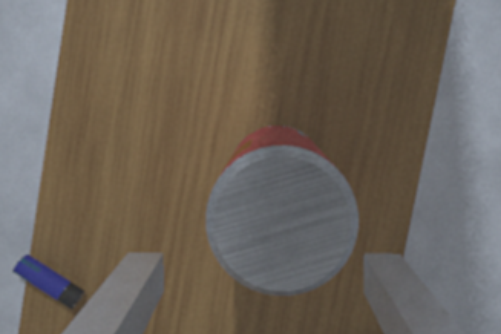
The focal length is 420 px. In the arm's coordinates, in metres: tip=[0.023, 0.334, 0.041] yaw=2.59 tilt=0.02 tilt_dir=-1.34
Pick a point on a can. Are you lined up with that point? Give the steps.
Can: pixel (281, 213)
Spot straight below the gripper: (264, 230)
Error right in the image ~ 0.007 m
Error up in the image ~ 0.008 m
Image right, in the arm's axes = (cos(yaw), sin(yaw)) = (cos(2.59), sin(2.59)) = (-0.852, 0.524)
Image up, in the arm's axes = (-sin(yaw), cos(yaw)) = (-0.524, -0.852)
Move = error right * image right + error up * image up = 0.007 * (-0.852, 0.524) + 0.008 * (-0.524, -0.852) = (-0.010, -0.003) m
Target = tip + move = (0.023, 0.334) + (-0.010, -0.003) = (0.013, 0.331) m
Length of the move = sqrt((-0.010)**2 + (-0.003)**2) = 0.010 m
Lined up (within 0.02 m)? 0.010 < 0.02, so yes
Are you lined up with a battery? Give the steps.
Battery: pixel (48, 281)
Spot straight below the gripper: (264, 230)
Error right in the image ~ -0.153 m
Error up in the image ~ -0.073 m
Image right, in the arm's axes = (cos(yaw), sin(yaw)) = (cos(2.59), sin(2.59)) = (-0.852, 0.524)
Image up, in the arm's axes = (-sin(yaw), cos(yaw)) = (-0.524, -0.852)
Move = error right * image right + error up * image up = -0.153 * (-0.852, 0.524) + (-0.073) * (-0.524, -0.852) = (0.169, -0.018) m
Target = tip + move = (0.023, 0.334) + (0.169, -0.018) = (0.192, 0.316) m
Length of the move = sqrt(0.169**2 + (-0.018)**2) = 0.170 m
Lined up (within 0.02 m)? 0.170 >= 0.02, so no
